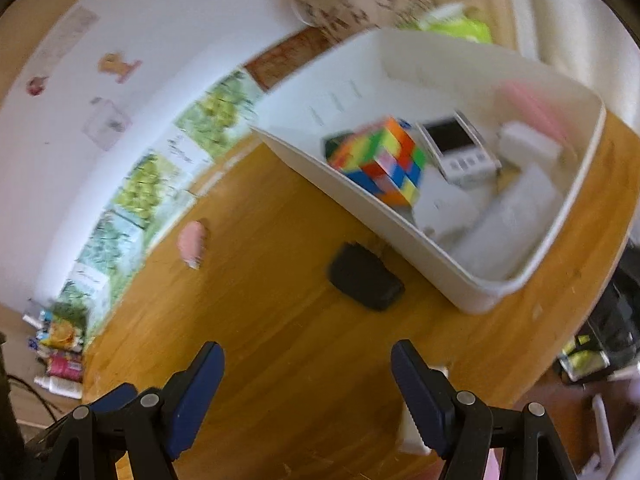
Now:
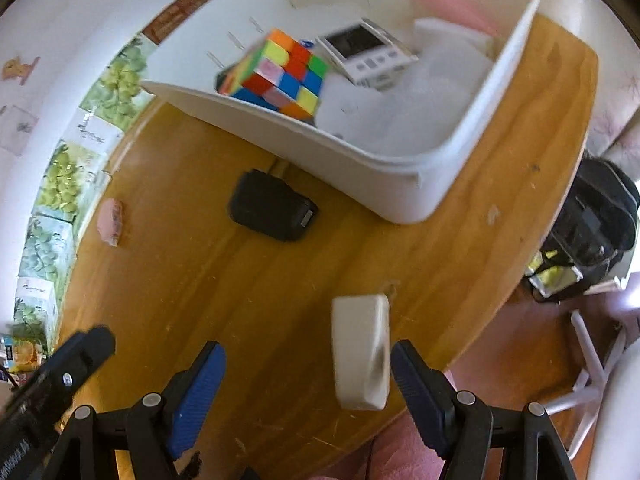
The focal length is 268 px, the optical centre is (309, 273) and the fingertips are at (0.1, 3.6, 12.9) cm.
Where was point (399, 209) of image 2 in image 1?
[471, 305]
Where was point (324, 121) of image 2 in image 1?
[420, 213]
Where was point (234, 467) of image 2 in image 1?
out of view
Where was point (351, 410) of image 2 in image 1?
[400, 453]
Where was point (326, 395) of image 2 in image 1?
[382, 438]
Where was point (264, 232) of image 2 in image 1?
[355, 298]
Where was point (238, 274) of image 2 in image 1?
[324, 328]
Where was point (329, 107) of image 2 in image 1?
[426, 200]
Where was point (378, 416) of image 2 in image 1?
[418, 462]
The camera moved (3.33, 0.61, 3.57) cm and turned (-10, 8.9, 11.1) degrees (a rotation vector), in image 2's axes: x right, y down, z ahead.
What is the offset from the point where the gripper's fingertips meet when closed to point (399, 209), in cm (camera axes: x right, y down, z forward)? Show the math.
Match in image 1: (471, 305)
Lens distortion: too large to triangulate
Depth: about 12.0 cm
Right of the camera: about 4.3 cm
Down from the camera: about -3.0 cm
From the fingertips = (right, down, depth) - fingertips = (4.3, -3.0, 12.0) - (0.1, 3.6, 12.9) = (4.2, -6.6, -0.9) cm
Between the fingers? no
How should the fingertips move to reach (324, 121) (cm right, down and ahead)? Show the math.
Match in image 1: (420, 213)
Lens distortion: too large to triangulate
Depth: about 15.6 cm
Right of the camera: about 1.0 cm
Down from the camera: about -10.0 cm
From the fingertips = (right, down, depth) - fingertips = (1.0, -10.0, 15.6) - (0.1, 3.6, 12.9) = (0.9, -13.6, 2.7) cm
Between the fingers? no
